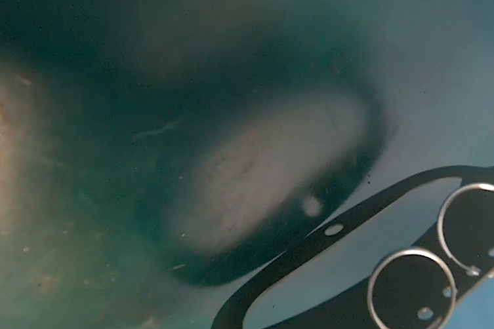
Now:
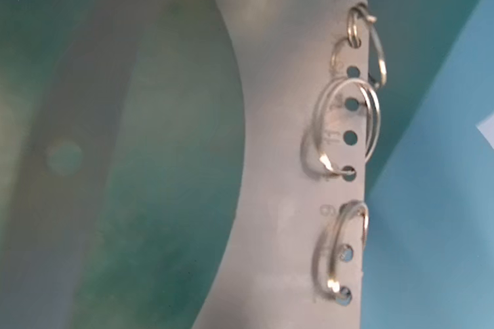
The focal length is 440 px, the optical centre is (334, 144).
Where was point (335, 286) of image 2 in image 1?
moved
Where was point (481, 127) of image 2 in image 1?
out of view
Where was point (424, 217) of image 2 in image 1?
out of view
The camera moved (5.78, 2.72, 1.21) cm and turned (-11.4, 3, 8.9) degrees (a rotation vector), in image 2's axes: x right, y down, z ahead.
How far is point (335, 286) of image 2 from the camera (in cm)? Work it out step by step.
Same point in image 1: it moved, so can't triangulate
Depth by eye ≈ 10.9 cm
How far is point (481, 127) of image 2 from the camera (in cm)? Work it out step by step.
Same point in image 1: out of view, so can't triangulate
Depth by eye ≈ 62.7 cm
